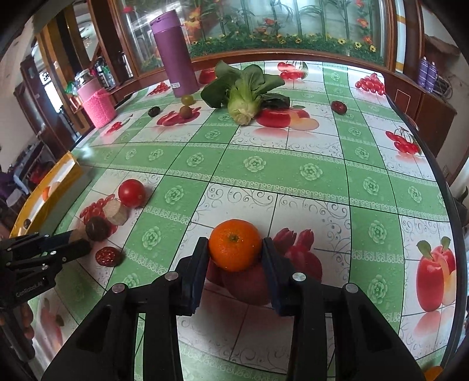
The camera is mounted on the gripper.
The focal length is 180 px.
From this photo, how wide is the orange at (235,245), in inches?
1.3 inches
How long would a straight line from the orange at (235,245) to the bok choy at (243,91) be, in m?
0.210 meters
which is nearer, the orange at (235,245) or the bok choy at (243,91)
the orange
